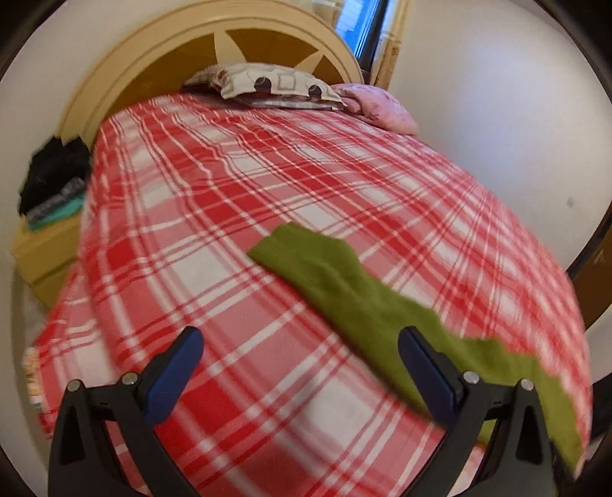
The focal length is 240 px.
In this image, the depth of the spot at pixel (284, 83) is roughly 66.8 centimetres.
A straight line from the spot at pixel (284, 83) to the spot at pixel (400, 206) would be 64.2 centimetres long.
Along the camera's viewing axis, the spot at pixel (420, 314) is 21.6 centimetres out.
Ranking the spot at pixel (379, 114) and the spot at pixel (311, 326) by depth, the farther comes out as the spot at pixel (379, 114).
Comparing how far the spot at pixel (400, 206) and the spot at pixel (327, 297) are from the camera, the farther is the spot at pixel (400, 206).
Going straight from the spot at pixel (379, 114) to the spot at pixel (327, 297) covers 113.1 centimetres.
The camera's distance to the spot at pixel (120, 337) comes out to 13.1 centimetres.
